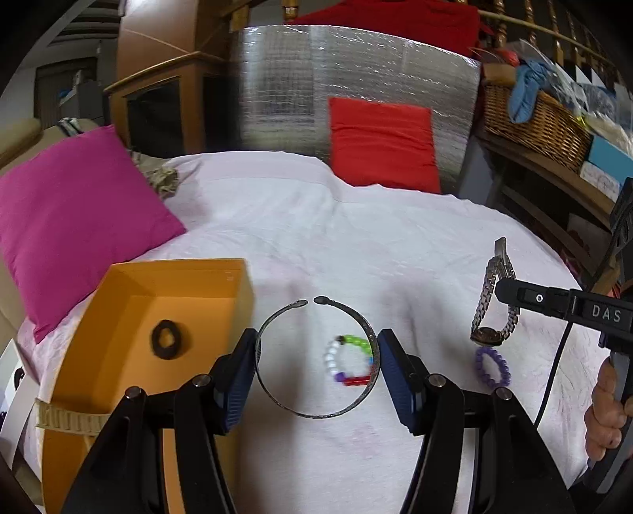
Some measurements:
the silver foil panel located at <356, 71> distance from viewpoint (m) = 0.679
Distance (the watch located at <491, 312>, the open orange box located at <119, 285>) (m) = 0.515
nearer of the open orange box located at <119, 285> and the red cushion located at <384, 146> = open orange box
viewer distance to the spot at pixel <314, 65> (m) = 0.671
